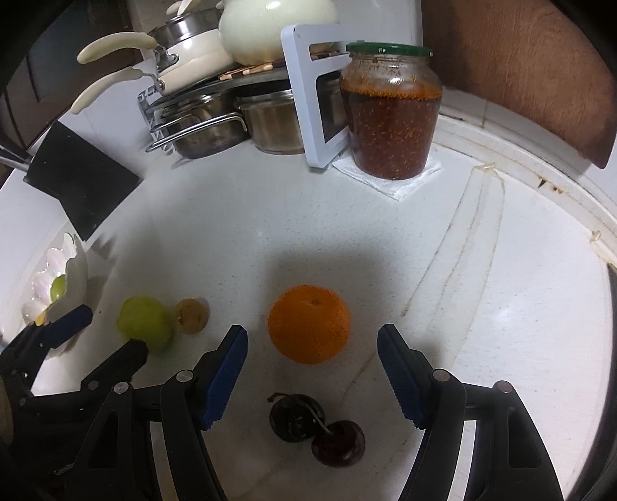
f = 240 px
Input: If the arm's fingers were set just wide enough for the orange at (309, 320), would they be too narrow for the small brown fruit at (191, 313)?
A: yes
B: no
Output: B
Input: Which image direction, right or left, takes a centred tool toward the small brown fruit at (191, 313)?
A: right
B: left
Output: B
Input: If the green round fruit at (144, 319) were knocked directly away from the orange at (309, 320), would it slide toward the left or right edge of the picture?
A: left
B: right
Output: A
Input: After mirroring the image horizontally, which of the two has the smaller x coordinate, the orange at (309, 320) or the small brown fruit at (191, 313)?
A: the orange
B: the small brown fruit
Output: A
